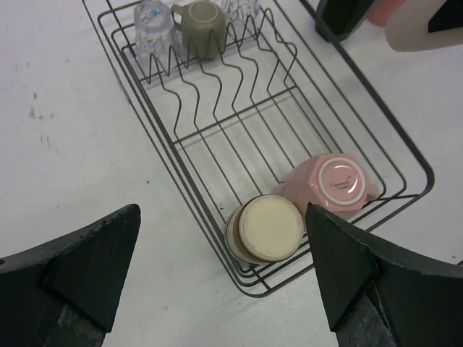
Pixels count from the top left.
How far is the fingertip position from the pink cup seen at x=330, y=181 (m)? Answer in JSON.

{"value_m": 0.157}

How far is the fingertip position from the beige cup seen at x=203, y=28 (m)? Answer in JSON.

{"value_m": 0.318}

